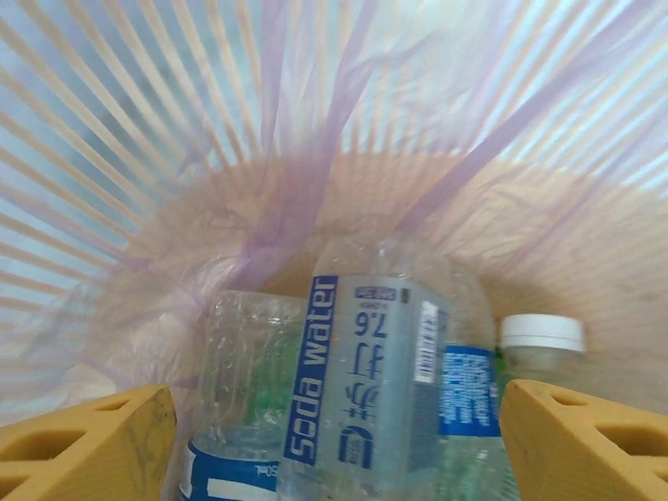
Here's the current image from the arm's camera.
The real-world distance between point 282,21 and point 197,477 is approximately 18.1 centimetres.
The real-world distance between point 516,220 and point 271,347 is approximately 12.7 centimetres.
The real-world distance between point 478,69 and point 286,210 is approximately 9.7 centimetres.
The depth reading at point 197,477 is 17.9 centimetres.
